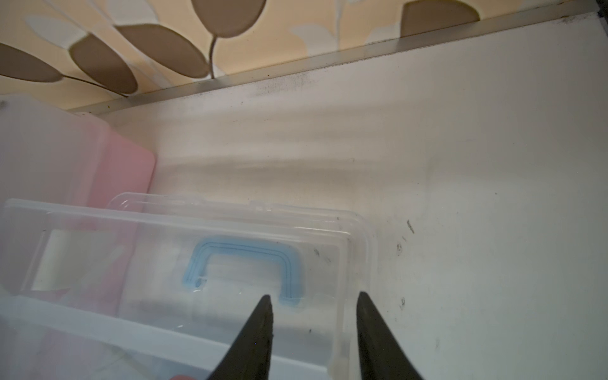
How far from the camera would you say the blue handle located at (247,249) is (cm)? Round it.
I'd say 24 cm.
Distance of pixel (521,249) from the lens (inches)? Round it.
Somewhere near 8 in.
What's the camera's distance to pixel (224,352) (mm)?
Around 161 mm.
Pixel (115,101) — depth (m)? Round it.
Approximately 0.35 m.
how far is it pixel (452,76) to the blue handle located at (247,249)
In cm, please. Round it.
That's roughly 31 cm.
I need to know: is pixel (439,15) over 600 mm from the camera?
No
